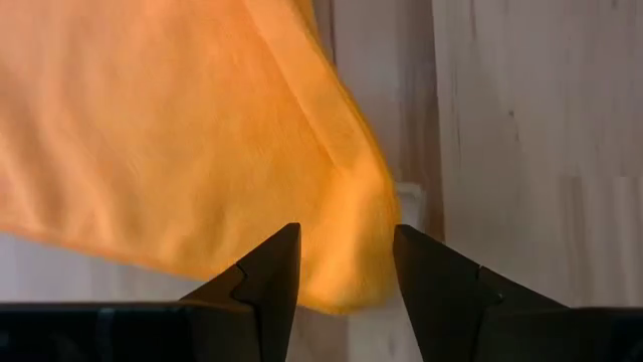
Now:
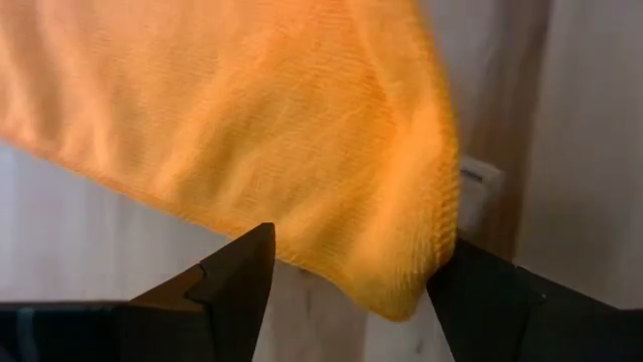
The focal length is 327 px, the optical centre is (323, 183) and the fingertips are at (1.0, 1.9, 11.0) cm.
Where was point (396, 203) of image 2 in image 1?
[357, 227]
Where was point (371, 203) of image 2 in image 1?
[336, 234]
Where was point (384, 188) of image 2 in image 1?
[347, 218]
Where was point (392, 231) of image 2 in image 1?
[356, 249]
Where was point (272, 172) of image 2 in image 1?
[257, 226]
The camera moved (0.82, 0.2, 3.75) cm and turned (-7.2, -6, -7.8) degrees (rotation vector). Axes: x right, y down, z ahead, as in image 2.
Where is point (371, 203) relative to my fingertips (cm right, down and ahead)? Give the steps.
Match in image 1: (336, 234)
Lens distortion: small
Without the rotation = (336, 234) rotated by (7.2, 6, 7.8) degrees = (366, 196)
Parallax in y = 196 − 203 = -7 px, too small to triangulate
Depth by eye ≈ 10.6 cm
Right of the camera = (x − centre x) × depth / focal length = (371 − 323) × 10.6 / 327 = 1.6 cm
Down from the camera = (y − centre y) × depth / focal length = (203 − 183) × 10.6 / 327 = 0.6 cm
Offset = (right, down, depth) − fingertips = (1.6, 0.6, 10.6) − (1.0, 1.9, 11.0) = (0.6, -1.3, -0.4) cm
If I closed now, would that point be between the fingertips? maybe
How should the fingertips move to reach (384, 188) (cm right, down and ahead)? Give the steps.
Match in image 1: (347, 218)
Lens distortion: small
Without the rotation = (347, 218) rotated by (7.2, 6, 7.8) degrees = (379, 182)
Parallax in y = 182 − 188 = -6 px, too small to triangulate
Depth by eye ≈ 10.3 cm
Right of the camera = (x − centre x) × depth / focal length = (384 − 323) × 10.3 / 327 = 1.9 cm
Down from the camera = (y − centre y) × depth / focal length = (188 − 183) × 10.3 / 327 = 0.2 cm
Offset = (right, down, depth) − fingertips = (1.9, 0.2, 10.3) − (1.0, 1.9, 11.0) = (0.9, -1.7, -0.7) cm
If I closed now, would that point be between the fingertips? no
